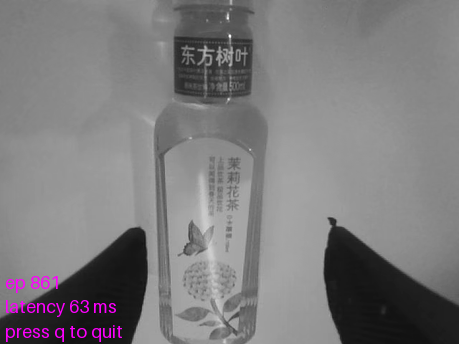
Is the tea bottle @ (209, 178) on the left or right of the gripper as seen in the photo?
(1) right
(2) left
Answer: 2
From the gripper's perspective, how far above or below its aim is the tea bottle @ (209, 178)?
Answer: up by 0.4 centimeters
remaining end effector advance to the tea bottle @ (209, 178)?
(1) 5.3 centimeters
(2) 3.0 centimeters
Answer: 1
